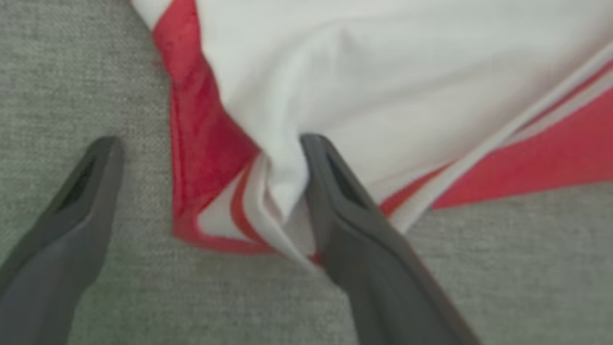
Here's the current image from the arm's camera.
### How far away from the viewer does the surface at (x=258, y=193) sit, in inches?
Around 3.5 in.

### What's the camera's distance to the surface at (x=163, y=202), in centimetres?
Around 9.7 cm.

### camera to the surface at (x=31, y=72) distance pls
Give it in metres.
Around 0.085 m.

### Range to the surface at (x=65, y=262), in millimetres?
Around 69 mm.

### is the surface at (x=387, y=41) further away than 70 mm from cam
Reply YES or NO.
YES.

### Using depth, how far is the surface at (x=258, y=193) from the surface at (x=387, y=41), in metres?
Around 0.043 m.

